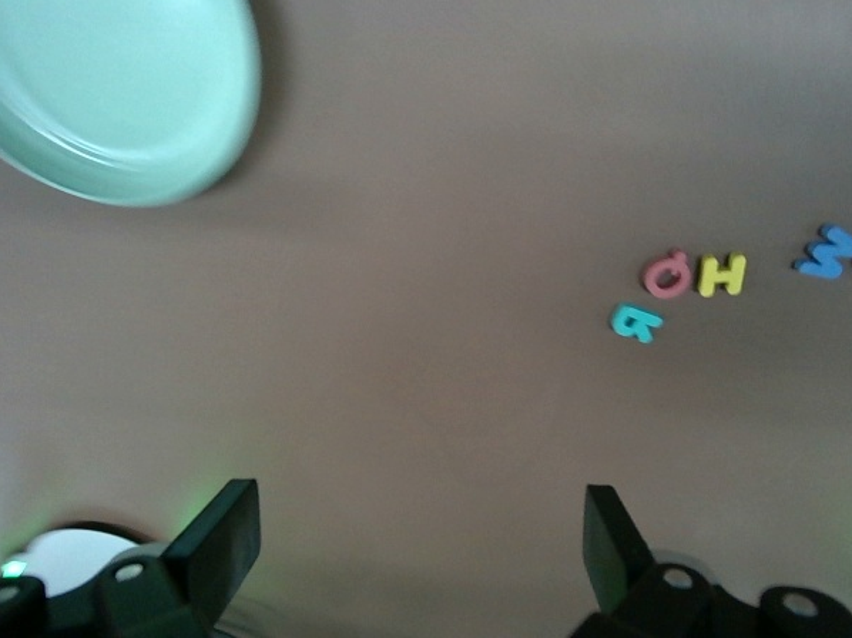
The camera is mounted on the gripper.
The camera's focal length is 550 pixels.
find the forward offset of the green plate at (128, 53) from the fingertips along the gripper's pointing direction
I need it in mm. Format: JSON
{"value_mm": 183}

Using the camera on my hand, how far up or down is the green plate from where I point in mm? Format: JSON Use signs: + is up.
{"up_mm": 197}

distance left right from fingers to the green plate in mm? Format: JSON Positive means right.
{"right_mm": -188}

